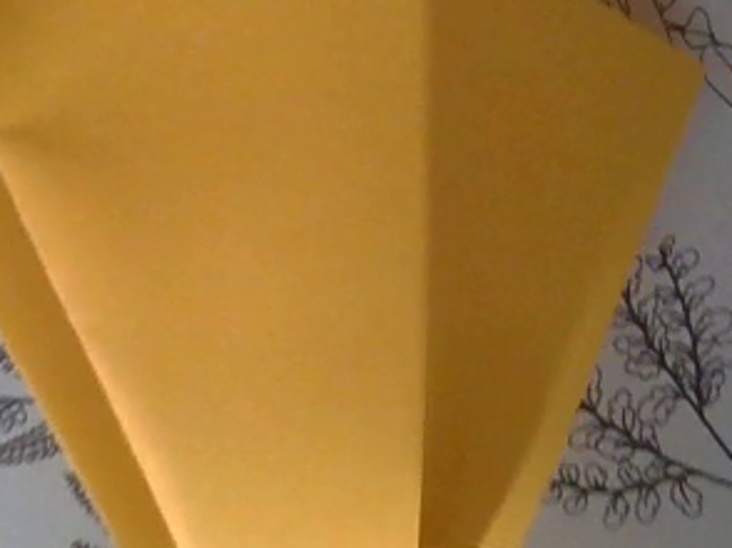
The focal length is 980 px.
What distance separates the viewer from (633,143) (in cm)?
10.0

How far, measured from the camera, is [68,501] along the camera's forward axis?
0.112 meters

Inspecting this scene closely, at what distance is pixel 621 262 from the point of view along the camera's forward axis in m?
0.103

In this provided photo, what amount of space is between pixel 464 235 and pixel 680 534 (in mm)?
51

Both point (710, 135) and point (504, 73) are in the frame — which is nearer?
point (504, 73)

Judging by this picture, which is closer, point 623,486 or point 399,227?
point 399,227

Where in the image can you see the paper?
(227, 128)

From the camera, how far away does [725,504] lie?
0.394 feet

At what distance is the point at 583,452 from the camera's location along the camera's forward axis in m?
0.119

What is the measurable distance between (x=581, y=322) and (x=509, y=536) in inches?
0.92

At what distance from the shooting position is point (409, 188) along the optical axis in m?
0.088

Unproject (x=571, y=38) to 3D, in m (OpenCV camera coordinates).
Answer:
(0.019, -0.022, 0.094)

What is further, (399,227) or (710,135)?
(710,135)

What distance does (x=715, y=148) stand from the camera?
123 millimetres

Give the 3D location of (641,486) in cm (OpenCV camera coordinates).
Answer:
(3.1, 2.5, 11.9)

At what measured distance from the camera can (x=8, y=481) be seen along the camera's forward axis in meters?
0.111

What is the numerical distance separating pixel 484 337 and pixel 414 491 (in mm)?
16
